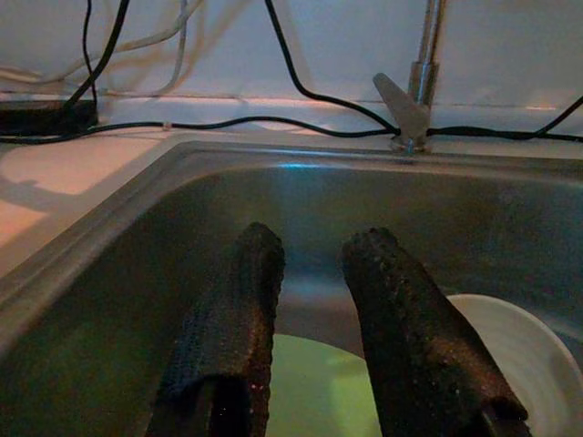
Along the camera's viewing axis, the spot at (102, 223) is 27.3cm out.
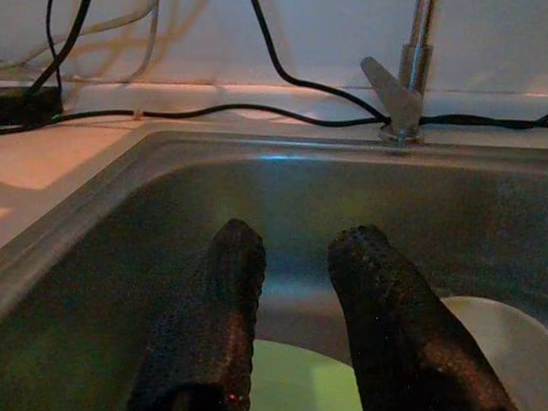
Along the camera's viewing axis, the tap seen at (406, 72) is 37.0cm out.
